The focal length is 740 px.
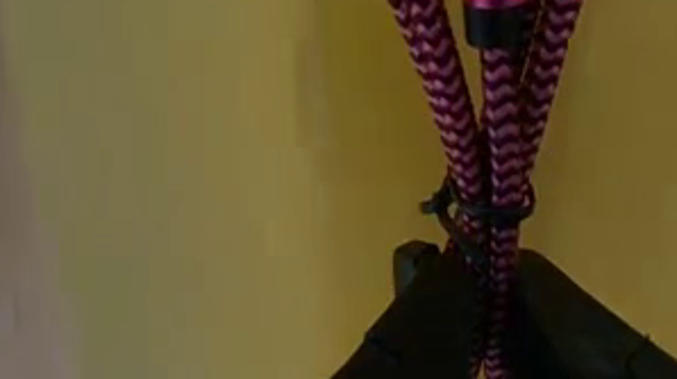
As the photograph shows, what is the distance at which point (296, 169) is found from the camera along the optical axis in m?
0.134

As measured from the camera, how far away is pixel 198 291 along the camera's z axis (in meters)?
0.148

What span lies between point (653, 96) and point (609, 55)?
10mm

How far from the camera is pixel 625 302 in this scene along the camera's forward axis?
133mm

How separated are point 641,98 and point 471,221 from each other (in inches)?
1.78

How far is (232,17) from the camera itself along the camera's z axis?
0.411 feet

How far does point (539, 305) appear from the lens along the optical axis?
83mm

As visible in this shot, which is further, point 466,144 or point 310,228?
point 310,228

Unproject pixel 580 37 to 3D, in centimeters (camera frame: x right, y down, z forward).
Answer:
(4.0, -2.5, 11.6)

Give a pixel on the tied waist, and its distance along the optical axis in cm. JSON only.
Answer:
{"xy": [482, 216], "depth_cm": 9.4}

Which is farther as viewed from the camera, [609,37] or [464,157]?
[609,37]

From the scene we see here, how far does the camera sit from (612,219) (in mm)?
127

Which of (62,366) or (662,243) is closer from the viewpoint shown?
(662,243)

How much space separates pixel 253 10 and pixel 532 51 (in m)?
0.056

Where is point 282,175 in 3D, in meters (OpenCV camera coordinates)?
(-0.010, -0.003, 0.135)

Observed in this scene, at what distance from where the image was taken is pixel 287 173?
0.135 m

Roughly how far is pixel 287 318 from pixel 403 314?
0.068m

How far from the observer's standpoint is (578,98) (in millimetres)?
120
